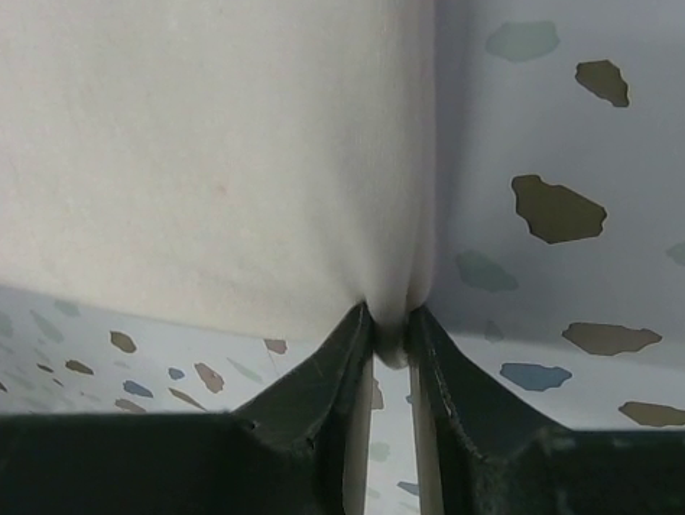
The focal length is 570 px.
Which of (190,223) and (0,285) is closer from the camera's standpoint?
(190,223)

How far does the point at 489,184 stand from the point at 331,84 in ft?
0.118

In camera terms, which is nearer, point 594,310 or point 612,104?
point 612,104

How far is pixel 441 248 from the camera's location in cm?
12.8

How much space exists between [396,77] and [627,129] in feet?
0.132

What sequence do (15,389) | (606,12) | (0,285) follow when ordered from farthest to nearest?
1. (15,389)
2. (0,285)
3. (606,12)

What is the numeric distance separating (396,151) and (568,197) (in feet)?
0.112

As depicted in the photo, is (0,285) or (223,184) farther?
(0,285)

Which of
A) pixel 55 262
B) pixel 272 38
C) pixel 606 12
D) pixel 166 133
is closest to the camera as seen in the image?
pixel 606 12

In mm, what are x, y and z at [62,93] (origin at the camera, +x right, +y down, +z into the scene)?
(-63, -37, 134)

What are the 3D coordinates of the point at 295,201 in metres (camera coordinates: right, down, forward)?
(-0.010, -0.012, 0.129)

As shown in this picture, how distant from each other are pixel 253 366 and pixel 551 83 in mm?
149

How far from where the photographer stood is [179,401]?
25.9 cm

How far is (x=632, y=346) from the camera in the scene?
126mm

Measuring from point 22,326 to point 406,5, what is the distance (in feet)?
0.807

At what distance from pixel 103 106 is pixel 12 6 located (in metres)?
0.025

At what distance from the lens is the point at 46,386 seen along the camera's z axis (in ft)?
1.045

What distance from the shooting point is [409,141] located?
10.6cm

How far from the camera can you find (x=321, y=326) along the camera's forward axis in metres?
0.163

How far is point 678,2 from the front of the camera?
0.076m

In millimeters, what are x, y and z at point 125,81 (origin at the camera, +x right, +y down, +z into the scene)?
(-46, -37, 124)

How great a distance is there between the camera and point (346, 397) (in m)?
0.088

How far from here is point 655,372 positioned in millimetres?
128
